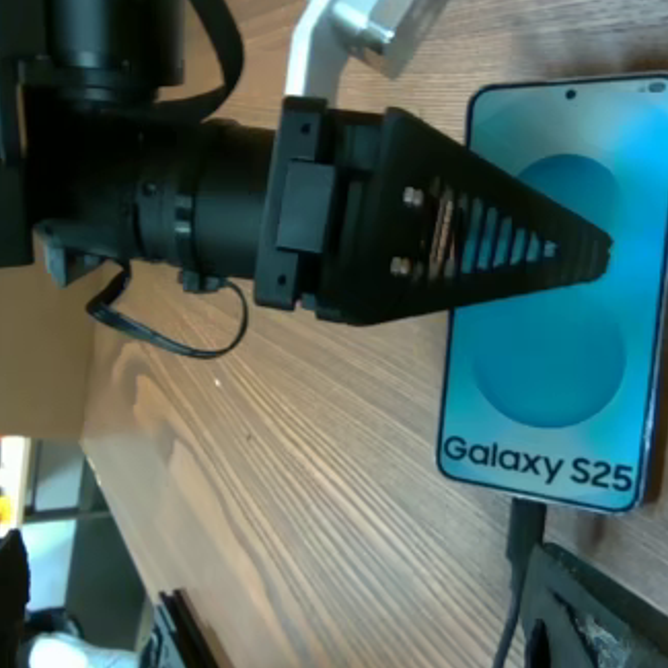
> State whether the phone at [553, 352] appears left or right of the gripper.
right
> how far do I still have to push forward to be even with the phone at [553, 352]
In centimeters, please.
roughly 13.9cm
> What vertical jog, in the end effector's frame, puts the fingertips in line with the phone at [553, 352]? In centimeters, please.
down by 3.4cm
